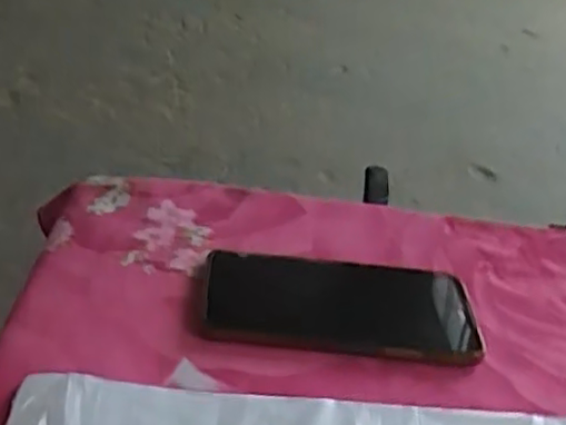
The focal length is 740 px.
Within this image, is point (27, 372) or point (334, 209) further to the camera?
point (334, 209)

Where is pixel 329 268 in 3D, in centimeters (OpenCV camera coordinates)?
(3.0, 3.6, 47.9)

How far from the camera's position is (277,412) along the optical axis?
38.1 centimetres

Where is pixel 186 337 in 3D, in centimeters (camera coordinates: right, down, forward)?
(-5.5, 7.1, 42.2)

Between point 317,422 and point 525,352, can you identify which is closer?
point 317,422

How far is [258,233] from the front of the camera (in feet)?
1.664

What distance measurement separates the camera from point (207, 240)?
0.501m

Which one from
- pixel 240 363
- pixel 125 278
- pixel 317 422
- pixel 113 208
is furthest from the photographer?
pixel 113 208

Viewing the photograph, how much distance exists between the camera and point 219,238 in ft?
1.658

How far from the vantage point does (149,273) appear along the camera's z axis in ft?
1.542

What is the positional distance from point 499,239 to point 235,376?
9.20 inches

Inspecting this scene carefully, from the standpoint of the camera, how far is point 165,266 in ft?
1.557

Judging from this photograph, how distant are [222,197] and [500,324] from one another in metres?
0.207

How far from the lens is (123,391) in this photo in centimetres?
37.6

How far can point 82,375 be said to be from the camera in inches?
14.92

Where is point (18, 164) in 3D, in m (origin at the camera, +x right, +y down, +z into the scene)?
(-0.564, -0.103, 1.535)

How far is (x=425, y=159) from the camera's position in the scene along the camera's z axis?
6.157ft

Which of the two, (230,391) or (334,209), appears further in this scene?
(334,209)

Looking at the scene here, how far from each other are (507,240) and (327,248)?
0.127 meters

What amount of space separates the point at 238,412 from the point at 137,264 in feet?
0.449

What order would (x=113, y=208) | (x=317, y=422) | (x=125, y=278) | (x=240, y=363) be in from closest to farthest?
(x=317, y=422) → (x=240, y=363) → (x=125, y=278) → (x=113, y=208)

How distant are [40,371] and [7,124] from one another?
1.303 meters
